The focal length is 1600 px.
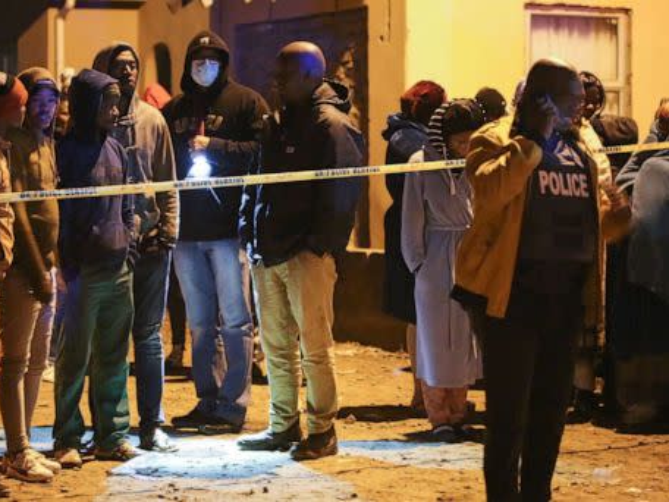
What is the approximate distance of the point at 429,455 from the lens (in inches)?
353

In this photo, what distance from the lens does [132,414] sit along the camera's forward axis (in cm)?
1037

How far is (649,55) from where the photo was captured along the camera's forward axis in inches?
553

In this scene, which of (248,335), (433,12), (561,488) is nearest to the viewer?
(561,488)

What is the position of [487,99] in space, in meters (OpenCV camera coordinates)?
(0.99, -0.98, 10.36)

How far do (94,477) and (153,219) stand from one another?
1.53m

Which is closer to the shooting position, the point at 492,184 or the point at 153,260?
the point at 492,184

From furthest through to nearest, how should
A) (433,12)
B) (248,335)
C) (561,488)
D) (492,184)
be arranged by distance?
(433,12) > (248,335) > (561,488) > (492,184)

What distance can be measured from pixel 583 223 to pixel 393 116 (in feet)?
11.7

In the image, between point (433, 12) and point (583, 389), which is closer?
point (583, 389)

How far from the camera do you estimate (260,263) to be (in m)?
8.91

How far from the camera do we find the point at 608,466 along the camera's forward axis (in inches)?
345

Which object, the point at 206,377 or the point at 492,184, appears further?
the point at 206,377

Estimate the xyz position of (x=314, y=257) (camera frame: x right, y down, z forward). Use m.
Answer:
(-0.11, 0.04, 8.74)

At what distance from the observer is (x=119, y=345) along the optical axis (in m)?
8.76

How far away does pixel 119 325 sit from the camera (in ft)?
28.6

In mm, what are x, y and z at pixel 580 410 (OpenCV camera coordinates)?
(1579, 1023, 10270)

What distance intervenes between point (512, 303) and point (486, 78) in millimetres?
7043

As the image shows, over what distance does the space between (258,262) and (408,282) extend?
1529 millimetres

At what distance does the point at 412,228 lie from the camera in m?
9.51

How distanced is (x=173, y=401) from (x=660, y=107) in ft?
12.3

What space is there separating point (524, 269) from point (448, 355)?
2882 mm

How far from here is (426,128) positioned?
33.1 ft
